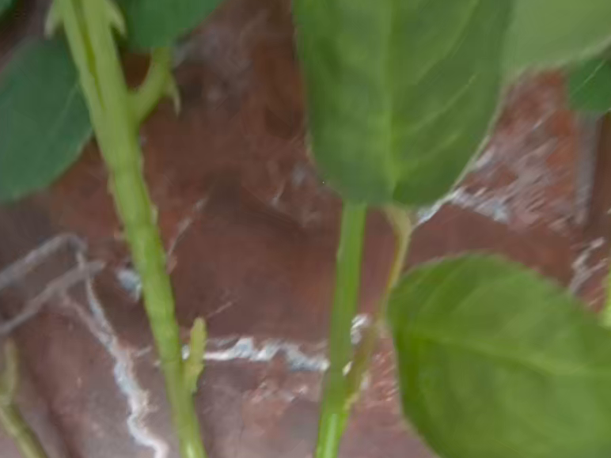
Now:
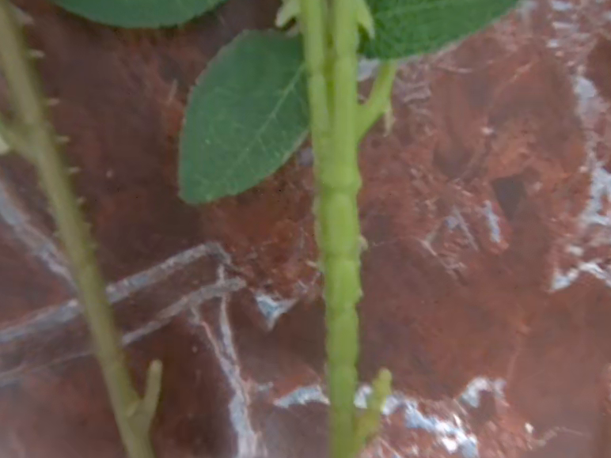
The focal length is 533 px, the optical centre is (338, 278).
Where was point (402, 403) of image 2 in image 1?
[282, 348]
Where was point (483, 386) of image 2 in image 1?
[362, 323]
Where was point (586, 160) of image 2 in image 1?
hidden
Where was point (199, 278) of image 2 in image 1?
[61, 266]
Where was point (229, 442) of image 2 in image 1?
[121, 403]
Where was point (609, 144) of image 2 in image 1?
hidden
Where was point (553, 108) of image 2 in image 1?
hidden
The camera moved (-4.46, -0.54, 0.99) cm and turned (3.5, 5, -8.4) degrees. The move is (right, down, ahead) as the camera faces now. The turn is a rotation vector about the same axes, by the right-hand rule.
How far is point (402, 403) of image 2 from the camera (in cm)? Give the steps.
Match in image 1: (282, 348)
Lens distortion: small, but non-square pixels can throw off triangulation
Depth ≈ 12.5 cm
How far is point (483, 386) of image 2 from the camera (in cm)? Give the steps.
Match in image 1: (362, 323)
Lens distortion: small, but non-square pixels can throw off triangulation
Depth ≈ 13.3 cm
